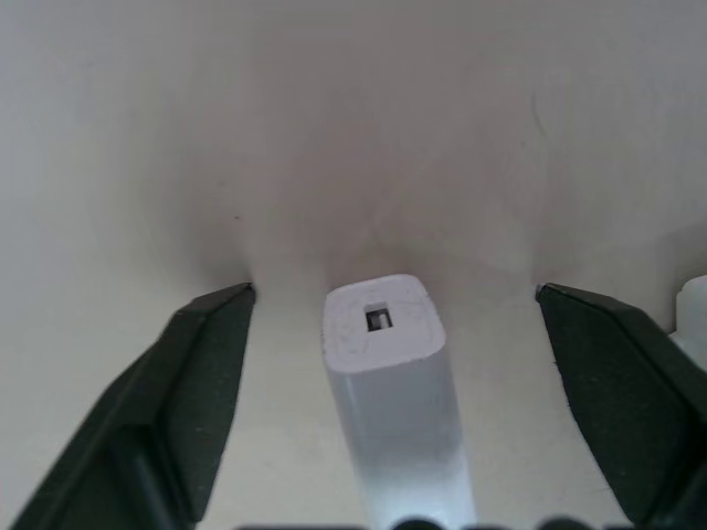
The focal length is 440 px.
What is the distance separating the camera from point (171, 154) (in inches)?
3.58

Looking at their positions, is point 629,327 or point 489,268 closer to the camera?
point 629,327

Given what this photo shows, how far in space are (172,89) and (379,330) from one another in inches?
2.48

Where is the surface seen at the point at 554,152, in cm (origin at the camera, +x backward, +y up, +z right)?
(-9.6, 2.5, 4.4)

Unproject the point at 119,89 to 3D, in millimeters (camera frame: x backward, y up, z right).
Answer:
(-86, 35, -47)

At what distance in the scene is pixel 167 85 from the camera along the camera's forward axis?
8.6cm

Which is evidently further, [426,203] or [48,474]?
[426,203]

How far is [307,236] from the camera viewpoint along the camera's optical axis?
0.323 ft

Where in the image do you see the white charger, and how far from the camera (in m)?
[386,360], 0.079 m

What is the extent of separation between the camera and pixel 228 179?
0.09 meters

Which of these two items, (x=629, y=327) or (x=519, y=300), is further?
(x=519, y=300)

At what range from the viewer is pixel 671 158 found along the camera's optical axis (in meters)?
0.10

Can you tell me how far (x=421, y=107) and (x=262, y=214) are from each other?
0.04 metres

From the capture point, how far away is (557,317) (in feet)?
0.30

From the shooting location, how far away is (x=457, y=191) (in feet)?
0.32

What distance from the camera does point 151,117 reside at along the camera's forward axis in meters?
0.09

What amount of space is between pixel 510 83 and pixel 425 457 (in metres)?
0.08

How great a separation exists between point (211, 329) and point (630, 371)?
0.227ft
